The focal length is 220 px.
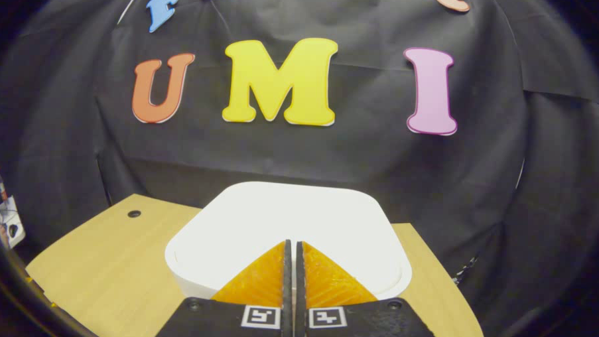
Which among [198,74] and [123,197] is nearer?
[198,74]

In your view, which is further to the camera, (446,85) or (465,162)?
(465,162)

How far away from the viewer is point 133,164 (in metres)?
0.699

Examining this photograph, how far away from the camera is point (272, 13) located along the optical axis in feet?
1.661

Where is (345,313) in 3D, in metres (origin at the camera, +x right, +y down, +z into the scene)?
(0.019, 0.065, 0.063)

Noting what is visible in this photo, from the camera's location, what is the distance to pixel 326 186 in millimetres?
642

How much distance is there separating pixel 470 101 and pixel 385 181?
0.424m

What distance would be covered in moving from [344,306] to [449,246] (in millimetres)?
845

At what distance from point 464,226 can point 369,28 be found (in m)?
0.848

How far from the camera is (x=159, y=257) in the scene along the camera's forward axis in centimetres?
43.9

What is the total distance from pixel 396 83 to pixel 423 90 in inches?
3.34

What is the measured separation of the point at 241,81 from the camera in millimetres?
585

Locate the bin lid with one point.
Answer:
[281, 219]

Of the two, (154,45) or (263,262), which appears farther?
(154,45)

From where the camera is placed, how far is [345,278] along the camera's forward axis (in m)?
0.100

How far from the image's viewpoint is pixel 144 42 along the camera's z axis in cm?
55.2

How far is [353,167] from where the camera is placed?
61.5 centimetres

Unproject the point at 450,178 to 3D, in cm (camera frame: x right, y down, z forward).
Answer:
(50.7, 4.3, 57.6)
